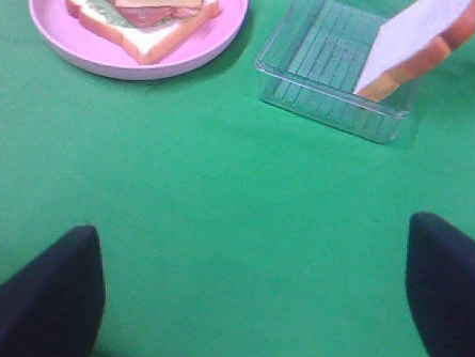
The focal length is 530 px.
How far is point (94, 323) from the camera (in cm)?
11.2
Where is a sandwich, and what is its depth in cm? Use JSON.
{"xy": [144, 3], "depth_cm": 49.7}
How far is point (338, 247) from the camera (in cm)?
38.9
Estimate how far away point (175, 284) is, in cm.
36.2
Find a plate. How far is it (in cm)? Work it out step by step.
Position in the image: (80, 46)
Edge pixels: (29, 5), (247, 5)
Apparent size = 247 - 29 = 218 px
Physical size ≈ 20.1 cm
Distance from the camera = focal length * physical size / apparent size = 530 * 20.1 / 218 = 48.9 cm
